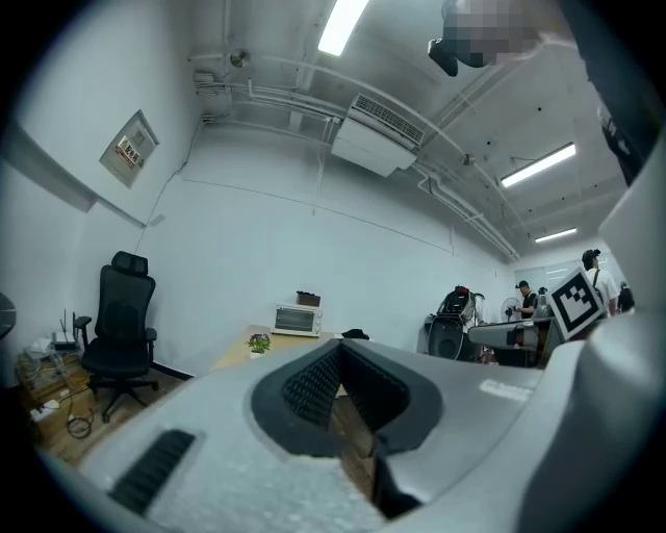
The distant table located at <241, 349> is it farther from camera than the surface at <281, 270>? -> No
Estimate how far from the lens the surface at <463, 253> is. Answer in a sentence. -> As far as I can tell, the surface at <463, 253> is 9.1 feet from the camera.
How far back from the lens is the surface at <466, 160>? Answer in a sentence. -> The surface at <466, 160> has a depth from the camera of 4.8 feet.
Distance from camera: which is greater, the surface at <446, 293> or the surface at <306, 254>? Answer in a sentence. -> Comparing the surface at <446, 293> with the surface at <306, 254>, the object at greater depth is the surface at <446, 293>.
